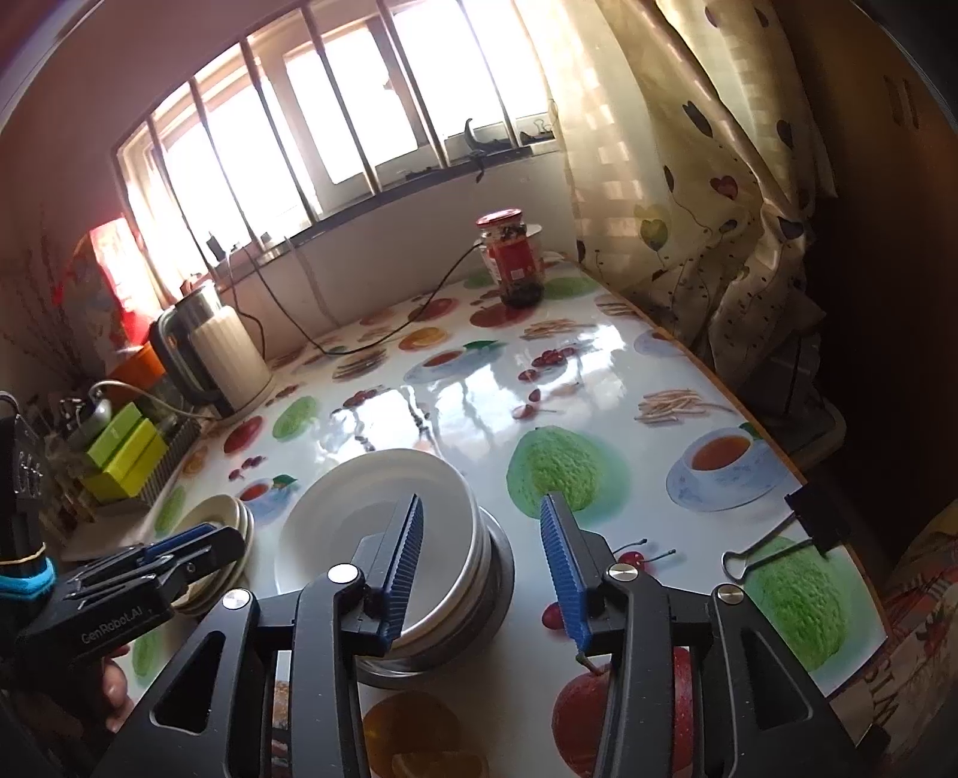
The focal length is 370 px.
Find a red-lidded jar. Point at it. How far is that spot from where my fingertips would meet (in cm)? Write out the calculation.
Where the fingertips would meet: pixel (481, 507), depth ≈ 12.9 cm
Red-lidded jar: pixel (507, 249), depth ≈ 45.7 cm
Forward = object depth − fingertip depth = 45.7 − 12.9 = 32.8 cm
Right of the fingertips ≈ 3.8 cm
Down from the fingertips ≈ -24.4 cm
Straight-line distance = √(forward² + right² + down²) = √(32.8² + 3.8² + (-24.4)²) = 41.1 cm
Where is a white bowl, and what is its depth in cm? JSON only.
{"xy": [351, 503], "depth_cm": 19.4}
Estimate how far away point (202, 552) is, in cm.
13.2
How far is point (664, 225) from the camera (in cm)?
43.8
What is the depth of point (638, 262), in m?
0.517
